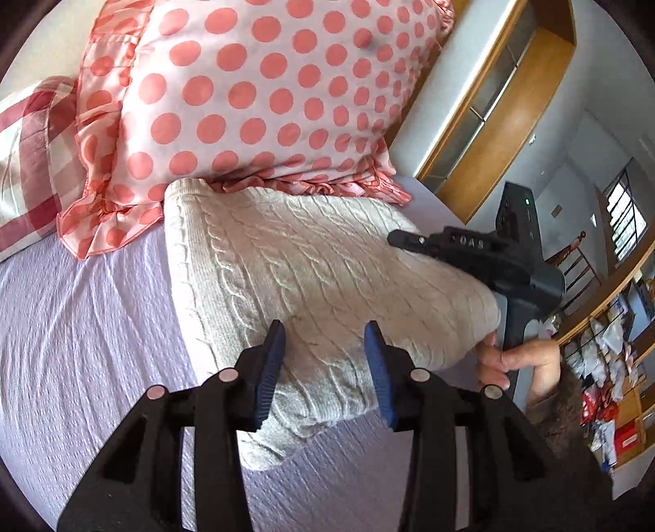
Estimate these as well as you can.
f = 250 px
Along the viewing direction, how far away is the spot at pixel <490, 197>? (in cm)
The camera is 128.3 cm from the spot at pixel <490, 197>.
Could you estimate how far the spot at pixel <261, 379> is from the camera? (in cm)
Somewhere near 7.9 cm.
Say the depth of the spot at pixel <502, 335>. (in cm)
About 16.7 cm from the camera.
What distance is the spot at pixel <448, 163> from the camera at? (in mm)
Looks like 1379 mm.
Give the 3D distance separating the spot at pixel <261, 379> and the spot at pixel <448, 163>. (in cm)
About 168.3 cm.
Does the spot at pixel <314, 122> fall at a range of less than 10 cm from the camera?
no
